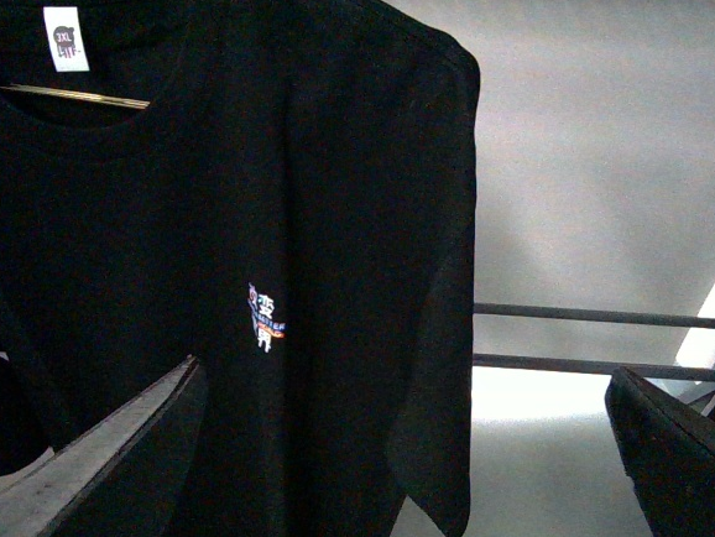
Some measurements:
depth of the spot at pixel (207,215): 29.2 centimeters
depth to the spot at pixel (296,360): 33.8 centimeters
the spot at pixel (40,302) camera depth: 35.3 centimeters
the spot at pixel (210,130) z distance from camera: 26.3 centimeters
